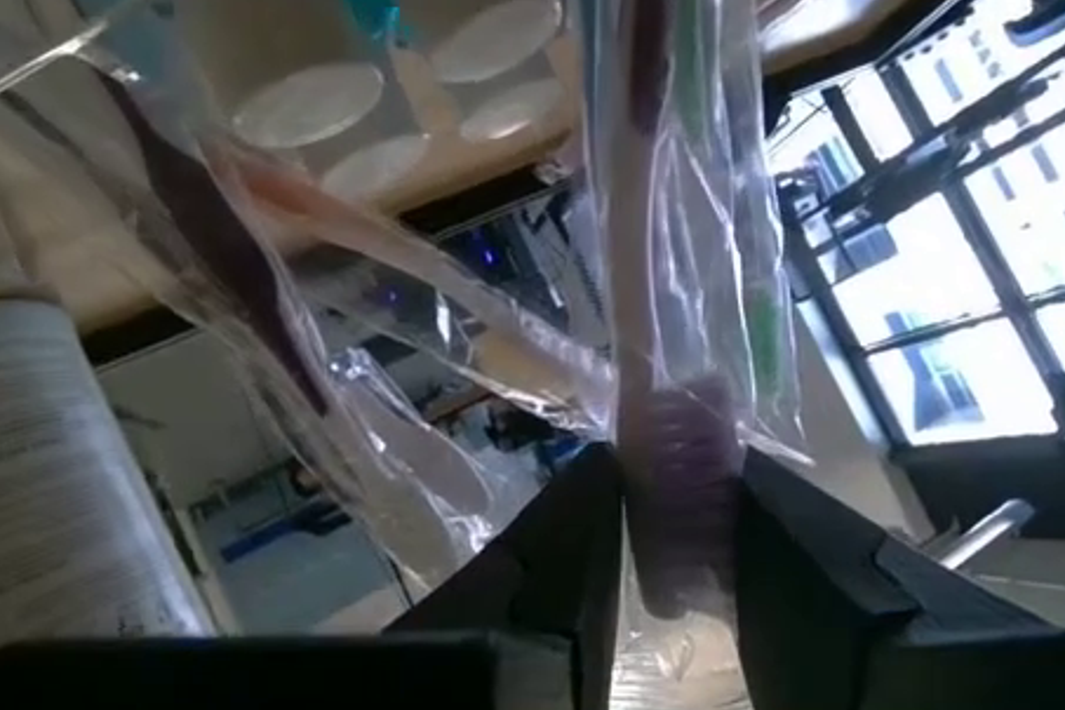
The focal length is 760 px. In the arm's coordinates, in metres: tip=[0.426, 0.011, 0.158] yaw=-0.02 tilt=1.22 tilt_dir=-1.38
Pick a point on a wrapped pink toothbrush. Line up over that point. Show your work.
Wrapped pink toothbrush: at (673, 422)
Spot straight below the gripper: (454, 67)
Offset right in the picture ≈ 0.003 m
Offset up in the picture ≈ 0.017 m (measured parallel to the ground, though from here the point appears below the landing spot)
Picture right, in the arm's axes = (cos(yaw), sin(yaw)) = (cos(-0.02), sin(-0.02)) = (1.000, -0.020)
Picture up, in the arm's axes = (-sin(yaw), cos(yaw)) = (0.020, 1.000)
Move = offset right × picture right + offset up × picture up = 0.003 × (1.000, -0.020) + 0.017 × (0.020, 1.000) = (0.003, 0.017) m
New position = tip + move = (0.426, 0.011) + (0.003, 0.017) = (0.429, 0.028) m
Length of the move = √(0.003² + 0.017²) = 0.017 m
Already lined up (within 0.02 m)? 0.017 < 0.02, so yes
